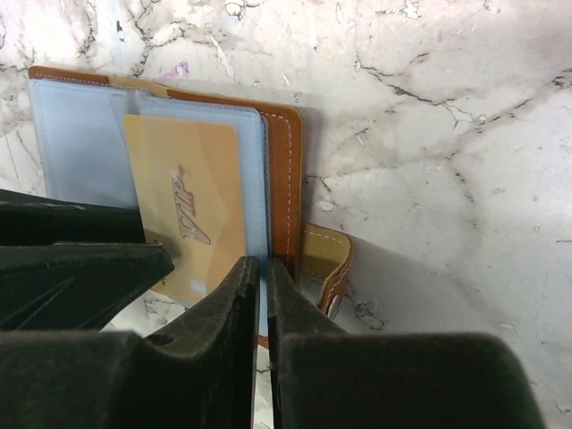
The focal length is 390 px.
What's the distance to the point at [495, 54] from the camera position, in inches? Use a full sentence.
Relative to the camera, the point at [495, 54] sits at a depth of 3.8 in.

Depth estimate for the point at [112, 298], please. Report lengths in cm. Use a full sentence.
From the lens, the point at [112, 298] is about 14.9 cm away.

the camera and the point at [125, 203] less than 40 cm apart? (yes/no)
yes

